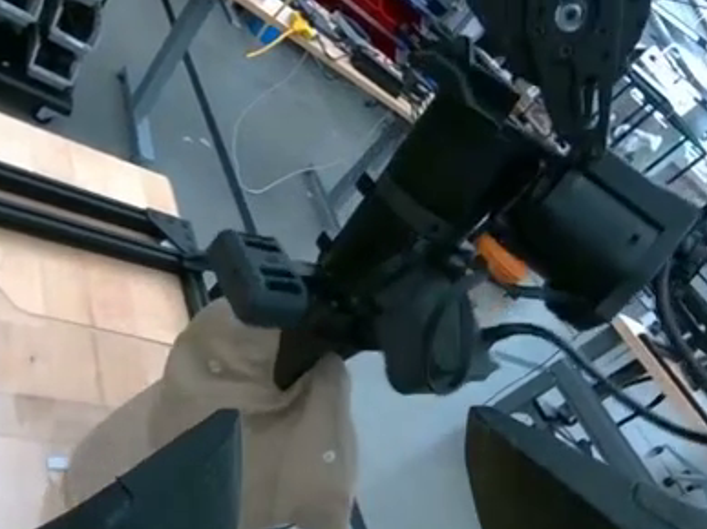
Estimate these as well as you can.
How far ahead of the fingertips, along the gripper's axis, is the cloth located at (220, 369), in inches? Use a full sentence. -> The axial distance from the jaws to the cloth located at (220, 369) is 10.7 inches.
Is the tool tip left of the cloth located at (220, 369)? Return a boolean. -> false
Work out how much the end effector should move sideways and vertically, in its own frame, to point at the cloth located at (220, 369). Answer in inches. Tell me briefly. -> It's 2.4 inches to the left and 4.4 inches down.
